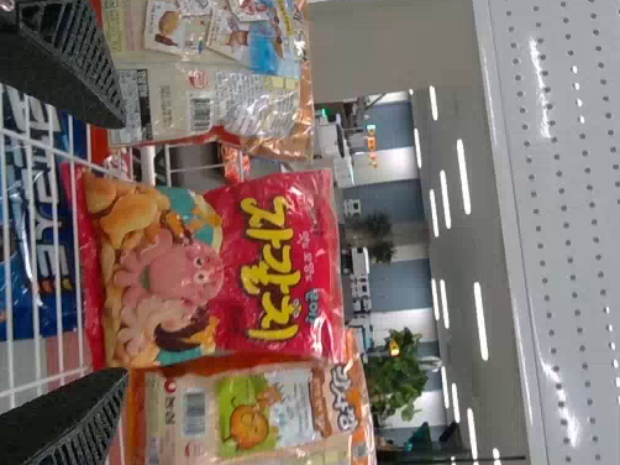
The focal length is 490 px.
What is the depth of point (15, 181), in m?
0.396
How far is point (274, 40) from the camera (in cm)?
44.2
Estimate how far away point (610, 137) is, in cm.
43.2
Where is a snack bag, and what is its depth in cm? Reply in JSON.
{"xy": [227, 267], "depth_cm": 37.9}
